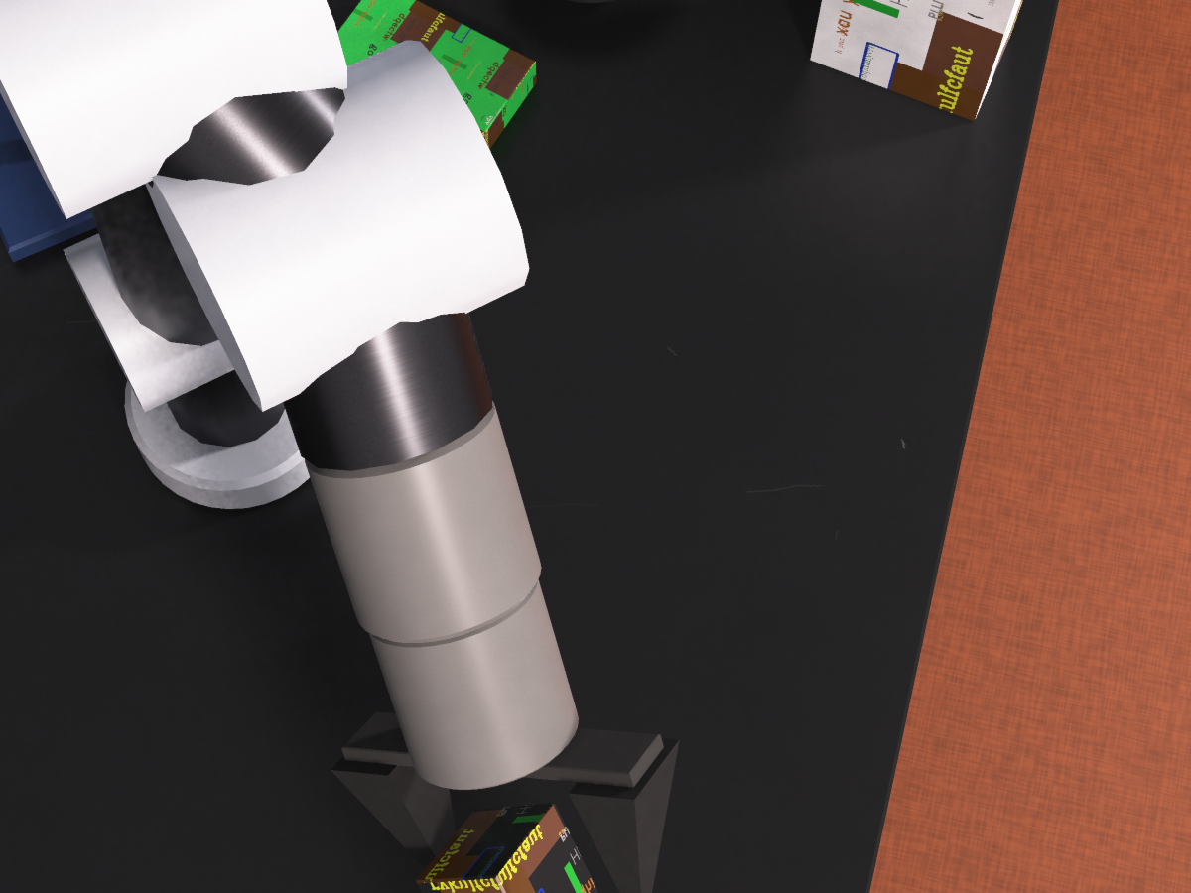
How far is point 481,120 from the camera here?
3.937 ft

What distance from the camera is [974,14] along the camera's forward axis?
1.142m

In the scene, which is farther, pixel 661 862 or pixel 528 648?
pixel 661 862

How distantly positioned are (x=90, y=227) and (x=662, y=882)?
485mm

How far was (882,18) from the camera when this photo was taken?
1.180 meters

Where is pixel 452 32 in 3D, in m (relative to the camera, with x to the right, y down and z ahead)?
(-0.083, -0.239, 1.222)

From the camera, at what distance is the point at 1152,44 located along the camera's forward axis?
2157 millimetres

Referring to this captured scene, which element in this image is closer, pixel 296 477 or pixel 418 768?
pixel 418 768

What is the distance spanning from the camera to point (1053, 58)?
214.9 centimetres

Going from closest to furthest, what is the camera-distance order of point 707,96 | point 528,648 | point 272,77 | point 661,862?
point 272,77 < point 528,648 < point 661,862 < point 707,96

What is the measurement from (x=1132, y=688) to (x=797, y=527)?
0.868m

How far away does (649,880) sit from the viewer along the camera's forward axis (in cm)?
73.9

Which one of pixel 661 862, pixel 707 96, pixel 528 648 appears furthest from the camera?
pixel 707 96

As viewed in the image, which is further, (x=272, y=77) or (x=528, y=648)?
(x=528, y=648)

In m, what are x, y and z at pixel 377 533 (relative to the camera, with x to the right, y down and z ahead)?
(-0.069, 0.028, 0.672)

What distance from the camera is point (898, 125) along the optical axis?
1230 mm

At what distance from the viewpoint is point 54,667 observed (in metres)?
1.101

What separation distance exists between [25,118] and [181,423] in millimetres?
528

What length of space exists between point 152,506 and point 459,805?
233mm

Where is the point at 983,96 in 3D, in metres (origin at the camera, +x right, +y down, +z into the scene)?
(0.222, -0.200, 1.212)

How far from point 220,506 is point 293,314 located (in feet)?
1.712

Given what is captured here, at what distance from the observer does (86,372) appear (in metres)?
1.164

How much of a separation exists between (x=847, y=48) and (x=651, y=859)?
625 mm
